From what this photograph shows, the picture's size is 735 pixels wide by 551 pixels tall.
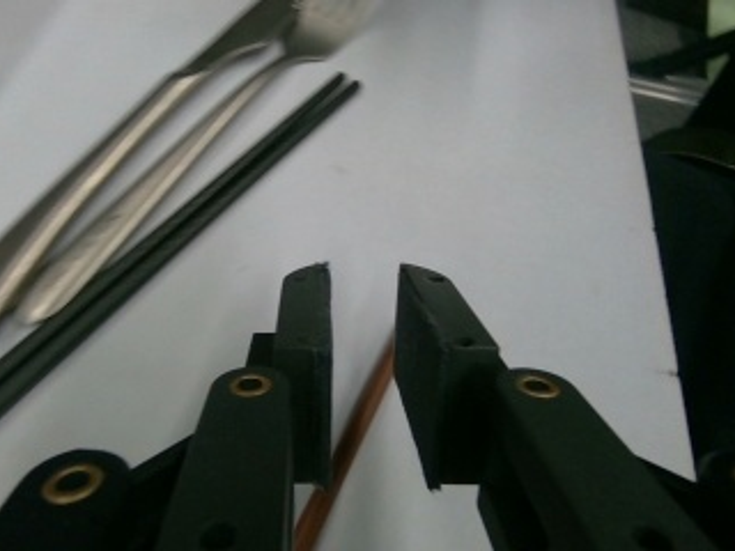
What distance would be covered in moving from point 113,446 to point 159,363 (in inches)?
0.89

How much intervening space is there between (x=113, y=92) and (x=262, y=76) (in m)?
0.053

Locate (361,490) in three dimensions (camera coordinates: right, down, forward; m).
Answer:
(-0.002, 0.053, 0.122)

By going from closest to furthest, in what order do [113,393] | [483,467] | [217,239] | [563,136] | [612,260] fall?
[483,467] → [113,393] → [217,239] → [612,260] → [563,136]

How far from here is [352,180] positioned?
0.165 m

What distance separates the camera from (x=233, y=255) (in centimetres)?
14.5

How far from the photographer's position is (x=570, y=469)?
0.056 meters

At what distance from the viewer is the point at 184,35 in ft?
0.604

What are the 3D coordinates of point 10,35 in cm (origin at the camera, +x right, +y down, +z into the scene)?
(-13.2, -8.9, 17.1)

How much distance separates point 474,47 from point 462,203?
3.15 inches

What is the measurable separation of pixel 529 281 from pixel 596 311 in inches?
0.84

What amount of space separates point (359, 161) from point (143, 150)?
7.1cm

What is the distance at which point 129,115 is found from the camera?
0.157 metres

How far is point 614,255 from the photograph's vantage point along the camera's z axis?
169mm

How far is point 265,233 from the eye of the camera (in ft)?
0.494

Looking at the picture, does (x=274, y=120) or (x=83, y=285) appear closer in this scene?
(x=83, y=285)

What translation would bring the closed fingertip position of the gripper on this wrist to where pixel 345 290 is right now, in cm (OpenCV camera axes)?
(-0.6, -0.2, 3.3)

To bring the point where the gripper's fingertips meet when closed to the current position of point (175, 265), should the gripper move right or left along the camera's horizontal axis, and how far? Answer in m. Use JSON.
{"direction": "left", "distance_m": 0.055}

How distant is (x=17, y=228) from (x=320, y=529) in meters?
0.116

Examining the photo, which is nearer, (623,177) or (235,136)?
(235,136)

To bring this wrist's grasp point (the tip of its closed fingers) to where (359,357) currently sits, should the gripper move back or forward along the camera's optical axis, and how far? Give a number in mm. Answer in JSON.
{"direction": "forward", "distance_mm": 25}

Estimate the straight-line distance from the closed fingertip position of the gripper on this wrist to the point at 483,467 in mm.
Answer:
47

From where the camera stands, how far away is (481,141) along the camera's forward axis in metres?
0.183

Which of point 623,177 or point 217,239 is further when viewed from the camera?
point 623,177

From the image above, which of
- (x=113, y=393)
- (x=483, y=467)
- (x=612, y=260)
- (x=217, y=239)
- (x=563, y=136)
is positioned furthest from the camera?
(x=563, y=136)

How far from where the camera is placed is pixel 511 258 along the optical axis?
0.162m

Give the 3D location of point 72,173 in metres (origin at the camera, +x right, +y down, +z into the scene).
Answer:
(-0.090, -0.031, 0.143)
